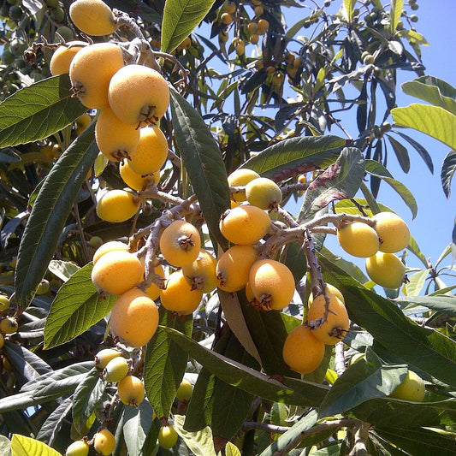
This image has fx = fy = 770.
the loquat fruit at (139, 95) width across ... 3.9 centimeters
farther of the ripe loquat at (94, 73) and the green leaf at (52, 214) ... the green leaf
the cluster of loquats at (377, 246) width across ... 5.4 centimeters
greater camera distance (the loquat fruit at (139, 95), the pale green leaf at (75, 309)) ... the pale green leaf
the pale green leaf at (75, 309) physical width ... 3.8 centimeters
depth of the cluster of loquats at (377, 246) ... 55.7 centimeters
